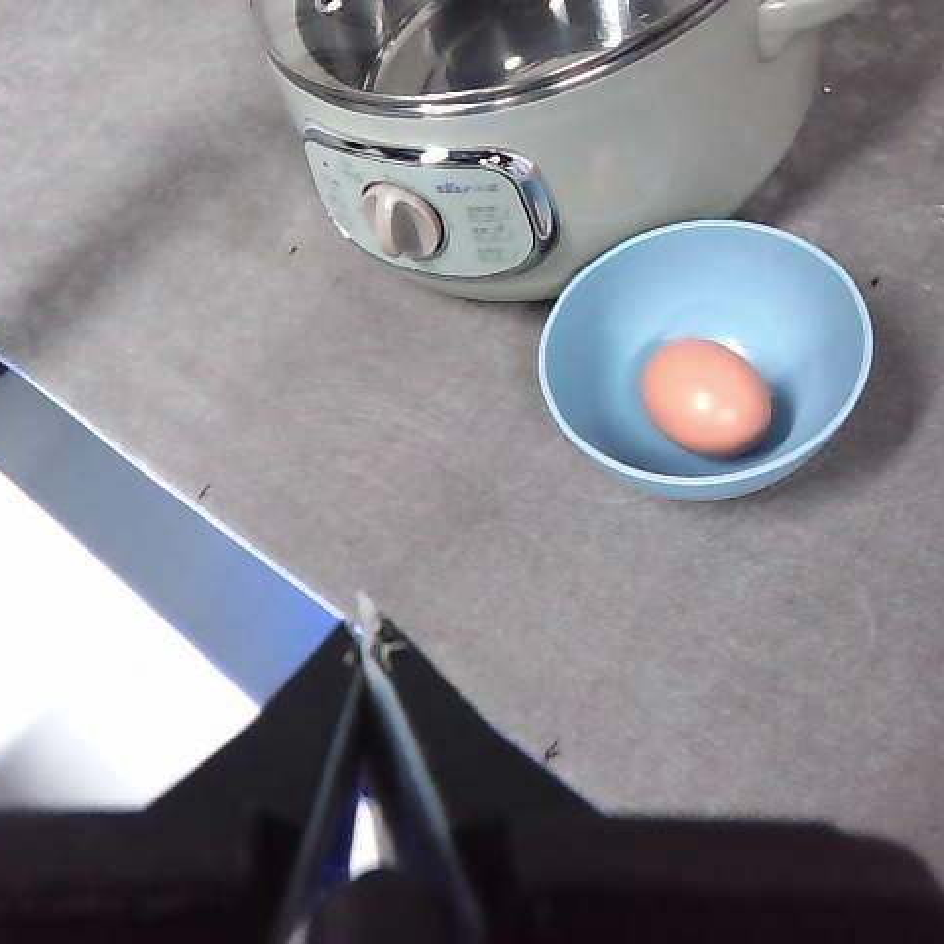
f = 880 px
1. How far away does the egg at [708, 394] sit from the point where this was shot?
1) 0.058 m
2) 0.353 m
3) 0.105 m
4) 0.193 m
2)
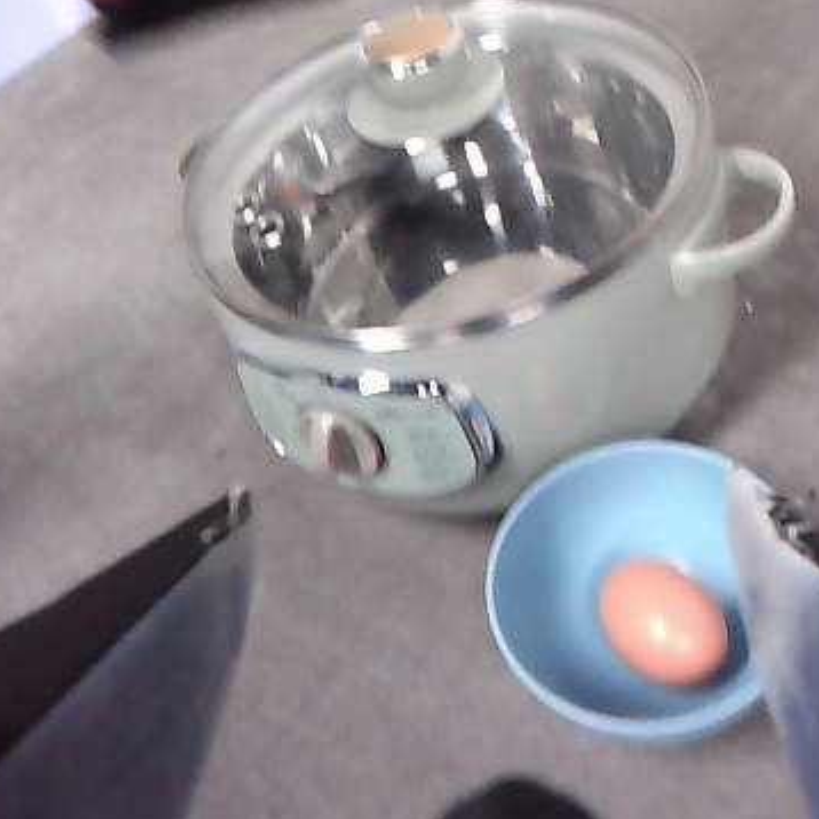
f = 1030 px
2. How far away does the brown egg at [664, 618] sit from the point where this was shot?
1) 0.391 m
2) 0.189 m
1)
